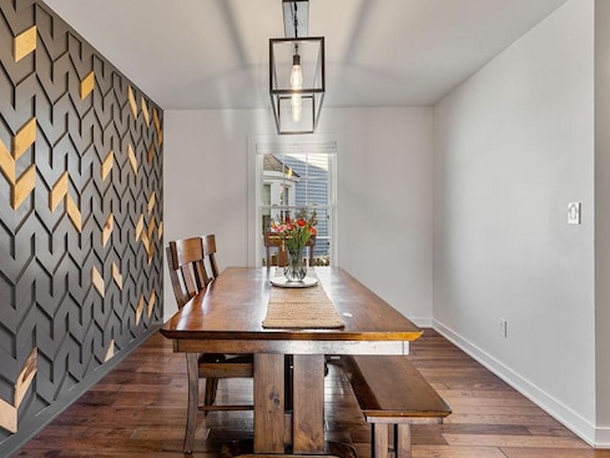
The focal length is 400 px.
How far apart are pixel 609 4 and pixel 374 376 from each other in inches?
89.7

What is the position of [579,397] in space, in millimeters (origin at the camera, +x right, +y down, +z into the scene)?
(1482, 915, 2312)

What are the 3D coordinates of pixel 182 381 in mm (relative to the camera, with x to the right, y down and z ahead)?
(-880, 1090, 2844)

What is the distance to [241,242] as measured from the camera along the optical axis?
14.6 ft

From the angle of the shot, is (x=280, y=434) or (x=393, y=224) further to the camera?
(x=393, y=224)

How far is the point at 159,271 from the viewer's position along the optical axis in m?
4.20

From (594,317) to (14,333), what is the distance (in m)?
2.96

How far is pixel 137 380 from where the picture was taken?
2.84 meters

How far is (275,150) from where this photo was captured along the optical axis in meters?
4.45

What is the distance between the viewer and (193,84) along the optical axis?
3.59 m

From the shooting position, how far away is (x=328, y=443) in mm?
1911

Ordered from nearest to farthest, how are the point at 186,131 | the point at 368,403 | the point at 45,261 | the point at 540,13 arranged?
1. the point at 368,403
2. the point at 45,261
3. the point at 540,13
4. the point at 186,131

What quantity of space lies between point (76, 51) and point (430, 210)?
143 inches

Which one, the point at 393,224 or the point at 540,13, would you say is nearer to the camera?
the point at 540,13

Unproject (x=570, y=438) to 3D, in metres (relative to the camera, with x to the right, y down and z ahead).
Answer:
(1.40, 1.11, 2.25)

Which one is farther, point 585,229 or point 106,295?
point 106,295

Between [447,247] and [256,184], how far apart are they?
2.09 metres

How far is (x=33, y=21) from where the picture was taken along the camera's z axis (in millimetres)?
2088

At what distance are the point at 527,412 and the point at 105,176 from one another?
323 centimetres

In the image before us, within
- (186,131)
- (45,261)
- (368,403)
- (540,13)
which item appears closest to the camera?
(368,403)

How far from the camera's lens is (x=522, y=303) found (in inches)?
113

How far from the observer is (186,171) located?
4403 mm

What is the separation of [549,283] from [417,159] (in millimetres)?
2227
